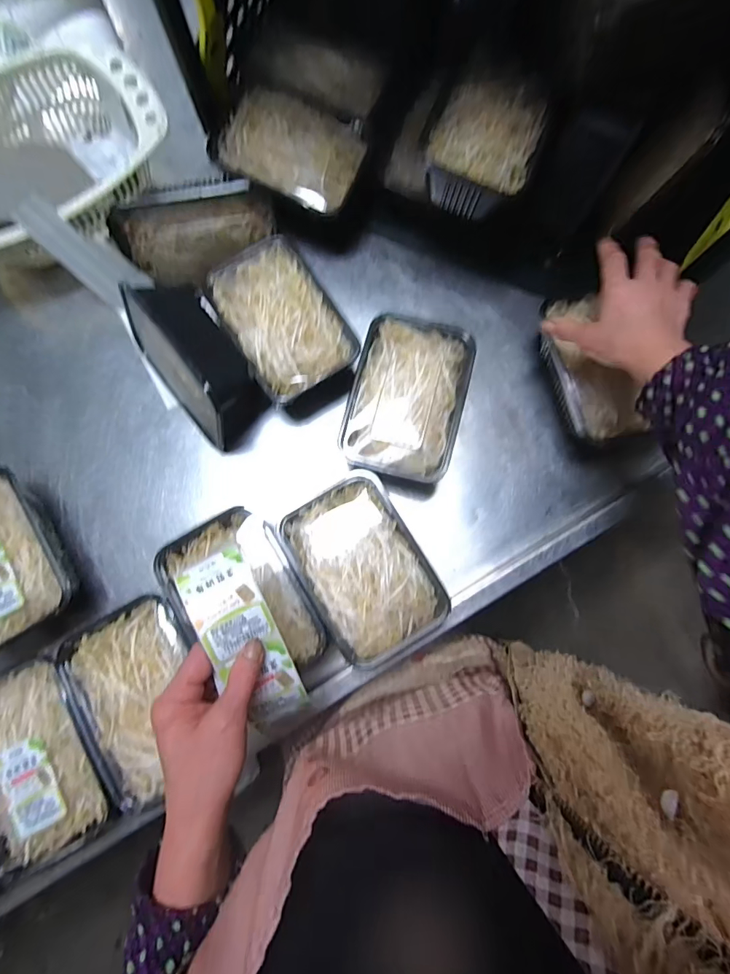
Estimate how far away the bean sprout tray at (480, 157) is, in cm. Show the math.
Edge pixels: (483, 77), (483, 218)
True span ≈ 15.3 cm
Apparent span = 218 - 77 = 141 px
Focal length ≈ 450 px
Distance from the camera = focal length × true span / apparent span = 450 × 15.3 / 141 = 48.8 cm
